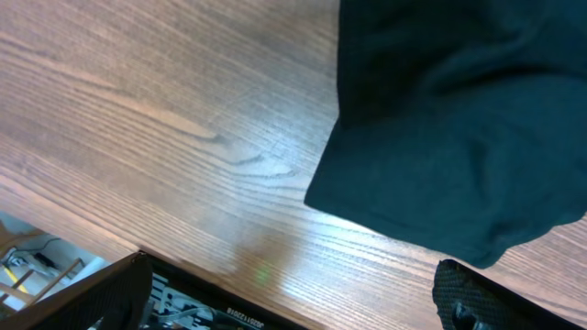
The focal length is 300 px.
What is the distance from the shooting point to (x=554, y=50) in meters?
0.164

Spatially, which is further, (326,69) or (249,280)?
(249,280)

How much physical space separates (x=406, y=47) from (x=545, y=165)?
0.390 feet

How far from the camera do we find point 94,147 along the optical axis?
0.292 m

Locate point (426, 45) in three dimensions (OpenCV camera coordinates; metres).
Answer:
(0.079, -0.072, 0.178)

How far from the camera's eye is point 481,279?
76mm

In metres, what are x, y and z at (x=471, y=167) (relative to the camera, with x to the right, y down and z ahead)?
(0.124, 0.001, 0.207)

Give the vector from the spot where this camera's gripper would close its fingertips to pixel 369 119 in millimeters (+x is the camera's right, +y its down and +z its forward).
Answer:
(53, -67, 115)

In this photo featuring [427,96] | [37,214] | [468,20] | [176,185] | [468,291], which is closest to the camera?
[468,291]

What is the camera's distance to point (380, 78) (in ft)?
0.637

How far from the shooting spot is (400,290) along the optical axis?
29.0cm

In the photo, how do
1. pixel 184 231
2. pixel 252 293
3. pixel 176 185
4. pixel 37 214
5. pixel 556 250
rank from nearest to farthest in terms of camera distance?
1. pixel 556 250
2. pixel 176 185
3. pixel 184 231
4. pixel 252 293
5. pixel 37 214

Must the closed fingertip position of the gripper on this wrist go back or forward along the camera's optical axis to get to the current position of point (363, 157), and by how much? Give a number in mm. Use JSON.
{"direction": "forward", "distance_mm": 131}

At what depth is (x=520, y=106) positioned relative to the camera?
0.180 meters

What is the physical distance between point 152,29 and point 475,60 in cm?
21.8

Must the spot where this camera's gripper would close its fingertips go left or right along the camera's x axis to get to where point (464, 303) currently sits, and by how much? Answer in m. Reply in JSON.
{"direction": "right", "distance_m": 0.047}

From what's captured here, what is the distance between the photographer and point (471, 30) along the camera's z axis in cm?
16.8

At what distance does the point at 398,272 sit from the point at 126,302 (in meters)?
0.252

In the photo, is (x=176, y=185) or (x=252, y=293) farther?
(x=252, y=293)

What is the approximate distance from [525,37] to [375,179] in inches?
4.95

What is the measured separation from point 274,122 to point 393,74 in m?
0.091

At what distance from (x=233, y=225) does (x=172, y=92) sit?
0.139 m

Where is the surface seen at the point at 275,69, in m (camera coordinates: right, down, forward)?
(-0.013, -0.068, 0.208)

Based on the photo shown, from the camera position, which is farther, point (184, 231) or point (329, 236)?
point (184, 231)

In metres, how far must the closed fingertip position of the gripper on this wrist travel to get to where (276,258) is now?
0.224

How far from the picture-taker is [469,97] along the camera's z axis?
18.6 cm

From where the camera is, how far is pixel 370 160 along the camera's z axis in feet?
0.745
